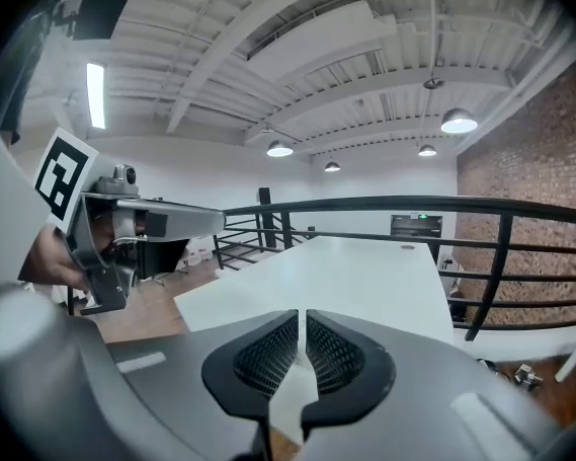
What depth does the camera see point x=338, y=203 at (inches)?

It's 34.9 in away.

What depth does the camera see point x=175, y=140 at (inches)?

It's 104.2 in away.

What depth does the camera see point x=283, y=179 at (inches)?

It's 200.1 in away.

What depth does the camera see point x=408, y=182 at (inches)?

It's 161.9 in away.

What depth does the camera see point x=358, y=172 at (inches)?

It's 200.8 in away.

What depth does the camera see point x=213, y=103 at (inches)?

It's 91.1 in away.

